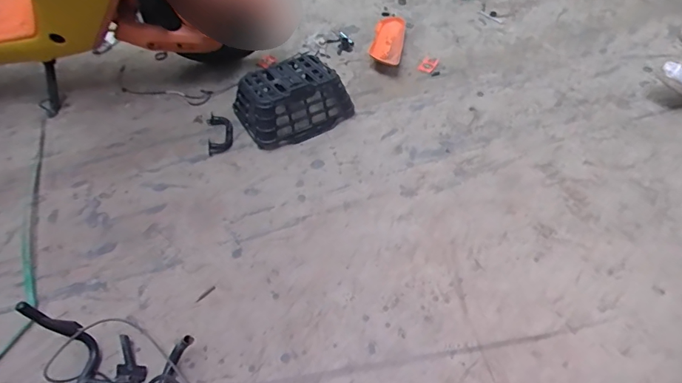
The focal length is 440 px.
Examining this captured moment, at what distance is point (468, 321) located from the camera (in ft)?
2.924

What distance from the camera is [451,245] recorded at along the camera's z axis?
1.008 metres

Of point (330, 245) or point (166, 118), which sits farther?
point (166, 118)

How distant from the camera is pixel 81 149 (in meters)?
1.193

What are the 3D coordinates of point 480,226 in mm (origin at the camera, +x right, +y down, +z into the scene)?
(331, 84, 1042)

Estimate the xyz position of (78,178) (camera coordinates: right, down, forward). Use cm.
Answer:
(-68.5, -3.4, 114.1)

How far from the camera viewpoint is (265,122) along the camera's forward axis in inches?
46.94

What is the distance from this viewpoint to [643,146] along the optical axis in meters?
1.187

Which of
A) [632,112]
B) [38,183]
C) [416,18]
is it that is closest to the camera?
[38,183]

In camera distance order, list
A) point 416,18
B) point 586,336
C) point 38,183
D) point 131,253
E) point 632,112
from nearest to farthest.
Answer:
point 586,336 < point 131,253 < point 38,183 < point 632,112 < point 416,18

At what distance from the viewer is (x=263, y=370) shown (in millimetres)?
839

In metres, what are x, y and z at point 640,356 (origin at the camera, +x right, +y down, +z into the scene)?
(0.563, 0.311, 0.825)

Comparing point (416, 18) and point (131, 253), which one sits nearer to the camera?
point (131, 253)

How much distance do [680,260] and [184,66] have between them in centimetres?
142.8

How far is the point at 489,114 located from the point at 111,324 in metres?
1.104

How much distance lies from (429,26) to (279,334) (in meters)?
1.236

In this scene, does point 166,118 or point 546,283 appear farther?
point 166,118

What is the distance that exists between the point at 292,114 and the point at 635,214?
0.888 meters

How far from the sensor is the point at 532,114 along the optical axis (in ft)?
4.204

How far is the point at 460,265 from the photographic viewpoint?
0.976 m

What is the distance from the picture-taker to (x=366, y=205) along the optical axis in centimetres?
109.9

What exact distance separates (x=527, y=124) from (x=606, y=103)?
26.6 cm

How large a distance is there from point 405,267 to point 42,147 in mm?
1016
